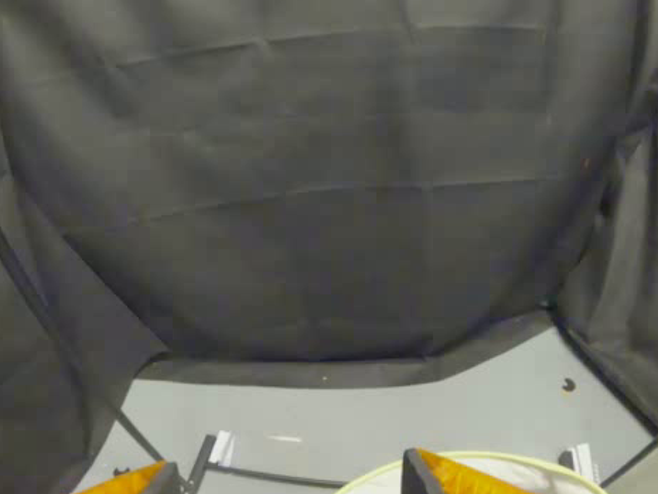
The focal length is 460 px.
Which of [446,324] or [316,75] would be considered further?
[446,324]

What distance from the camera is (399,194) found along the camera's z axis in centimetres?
105.7

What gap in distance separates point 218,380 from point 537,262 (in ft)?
3.372

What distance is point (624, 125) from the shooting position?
1003 mm

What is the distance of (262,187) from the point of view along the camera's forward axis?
1029mm

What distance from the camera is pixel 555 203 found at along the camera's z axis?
1112mm

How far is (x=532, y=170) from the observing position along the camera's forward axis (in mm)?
1049

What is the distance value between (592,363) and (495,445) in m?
0.408

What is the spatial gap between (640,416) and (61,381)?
4.962 ft

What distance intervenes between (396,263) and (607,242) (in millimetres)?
623

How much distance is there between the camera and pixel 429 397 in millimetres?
1133

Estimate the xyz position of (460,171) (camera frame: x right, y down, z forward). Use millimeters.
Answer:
(317, -201, 1037)

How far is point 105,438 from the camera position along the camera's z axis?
1.089m

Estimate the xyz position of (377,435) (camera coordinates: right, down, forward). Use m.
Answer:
(0.131, 0.538, 1.051)

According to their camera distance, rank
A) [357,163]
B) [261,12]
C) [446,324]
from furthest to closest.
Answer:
[446,324] > [357,163] > [261,12]

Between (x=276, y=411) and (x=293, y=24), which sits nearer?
(x=293, y=24)

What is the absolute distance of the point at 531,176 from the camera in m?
1.058

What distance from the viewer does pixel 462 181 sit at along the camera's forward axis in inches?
41.33

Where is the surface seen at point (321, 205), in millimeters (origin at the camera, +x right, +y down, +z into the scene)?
(-16, -110, 1063)

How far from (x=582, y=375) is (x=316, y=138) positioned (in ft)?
3.276

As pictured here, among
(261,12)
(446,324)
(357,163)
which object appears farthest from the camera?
(446,324)

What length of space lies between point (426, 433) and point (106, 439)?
2.931 feet
